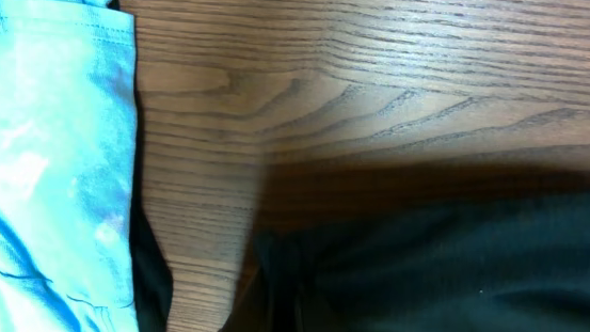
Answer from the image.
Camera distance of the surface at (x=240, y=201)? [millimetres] 216
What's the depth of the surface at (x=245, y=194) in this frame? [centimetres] 21.5
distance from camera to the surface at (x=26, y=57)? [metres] 0.169
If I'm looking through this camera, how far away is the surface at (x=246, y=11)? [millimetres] 183
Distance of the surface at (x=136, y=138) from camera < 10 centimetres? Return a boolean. false
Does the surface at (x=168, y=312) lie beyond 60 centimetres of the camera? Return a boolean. false
